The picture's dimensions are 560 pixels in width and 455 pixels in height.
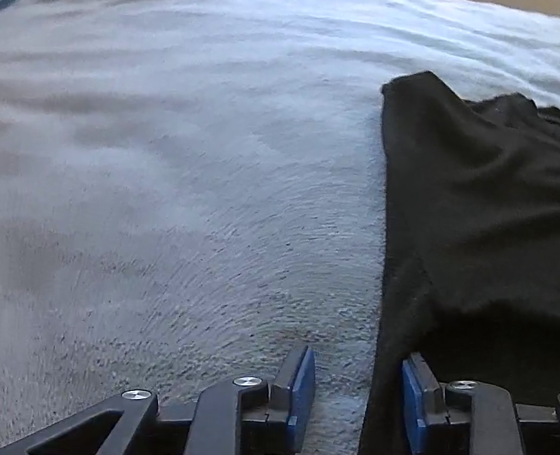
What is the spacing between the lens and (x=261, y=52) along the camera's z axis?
0.396 metres

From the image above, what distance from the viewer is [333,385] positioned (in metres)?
0.146

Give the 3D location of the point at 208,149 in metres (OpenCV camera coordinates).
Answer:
(-0.039, -0.042, 0.269)

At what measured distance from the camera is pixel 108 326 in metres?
0.167

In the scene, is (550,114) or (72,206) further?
(550,114)

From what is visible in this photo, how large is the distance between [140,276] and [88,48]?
315 millimetres

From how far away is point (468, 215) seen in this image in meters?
0.200

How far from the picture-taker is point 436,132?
259 mm

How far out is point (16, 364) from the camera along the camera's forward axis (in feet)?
0.497

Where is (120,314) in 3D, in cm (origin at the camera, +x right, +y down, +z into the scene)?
(-5.7, 3.0, 17.1)

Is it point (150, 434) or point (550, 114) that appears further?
point (550, 114)

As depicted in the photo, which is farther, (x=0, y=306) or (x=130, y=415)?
(x=0, y=306)

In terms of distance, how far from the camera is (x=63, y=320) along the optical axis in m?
0.169

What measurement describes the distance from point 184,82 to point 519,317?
0.274 meters

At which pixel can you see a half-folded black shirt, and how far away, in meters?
(522, 217), 0.193 meters

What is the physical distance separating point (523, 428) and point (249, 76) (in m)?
0.316

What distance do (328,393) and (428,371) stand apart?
0.037 m

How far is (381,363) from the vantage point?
0.471 feet
